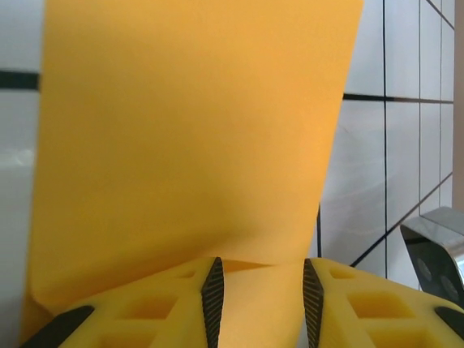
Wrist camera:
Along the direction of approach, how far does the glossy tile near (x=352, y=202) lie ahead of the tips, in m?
about 0.089 metres

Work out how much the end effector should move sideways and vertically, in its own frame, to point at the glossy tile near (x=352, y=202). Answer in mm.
54 millimetres to the right and 37 millimetres down

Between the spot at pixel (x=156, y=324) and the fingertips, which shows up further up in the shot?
the fingertips

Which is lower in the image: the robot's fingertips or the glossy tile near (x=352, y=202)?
the robot's fingertips

